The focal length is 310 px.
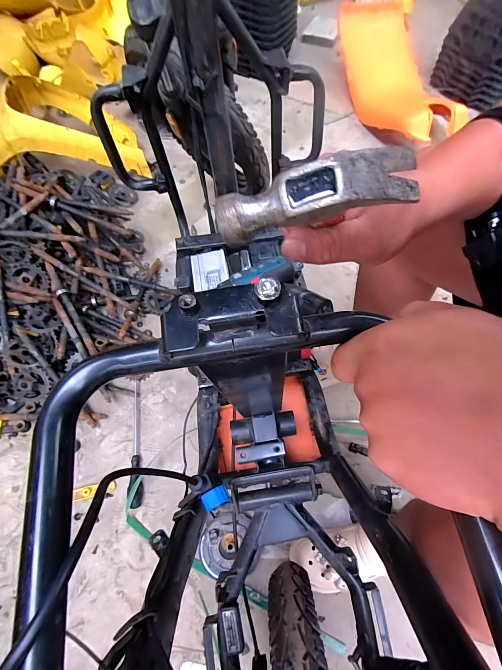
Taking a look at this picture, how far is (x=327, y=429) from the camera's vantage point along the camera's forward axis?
0.468m

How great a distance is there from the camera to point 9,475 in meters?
0.731

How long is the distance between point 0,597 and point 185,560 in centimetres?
63.6

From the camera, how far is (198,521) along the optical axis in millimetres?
338

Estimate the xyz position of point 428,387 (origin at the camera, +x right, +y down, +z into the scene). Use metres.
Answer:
(0.074, 0.023, 0.120)

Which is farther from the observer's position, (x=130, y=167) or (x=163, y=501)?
(x=130, y=167)

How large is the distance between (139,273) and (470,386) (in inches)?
38.37

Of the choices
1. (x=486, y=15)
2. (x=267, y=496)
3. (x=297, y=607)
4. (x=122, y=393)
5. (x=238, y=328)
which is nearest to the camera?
(x=238, y=328)

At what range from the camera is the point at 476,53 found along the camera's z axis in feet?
4.312

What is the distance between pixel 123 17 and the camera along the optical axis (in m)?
1.575

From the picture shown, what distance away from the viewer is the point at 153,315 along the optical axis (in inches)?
36.05

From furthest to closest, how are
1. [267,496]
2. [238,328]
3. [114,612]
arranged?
[114,612], [267,496], [238,328]

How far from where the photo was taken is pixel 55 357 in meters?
0.806

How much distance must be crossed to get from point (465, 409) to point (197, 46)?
534 mm

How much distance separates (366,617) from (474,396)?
46.0cm

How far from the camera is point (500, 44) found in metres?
1.273

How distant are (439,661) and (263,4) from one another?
1.786 meters

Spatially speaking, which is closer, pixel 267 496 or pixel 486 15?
pixel 267 496

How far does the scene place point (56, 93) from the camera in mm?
1238

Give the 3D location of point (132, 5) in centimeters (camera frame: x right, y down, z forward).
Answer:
(-14.4, -40.8, 47.6)

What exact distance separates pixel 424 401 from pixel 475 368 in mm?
23

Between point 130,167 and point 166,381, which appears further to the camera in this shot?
point 130,167

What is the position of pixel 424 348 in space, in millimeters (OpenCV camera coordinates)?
(75, 7, 127)
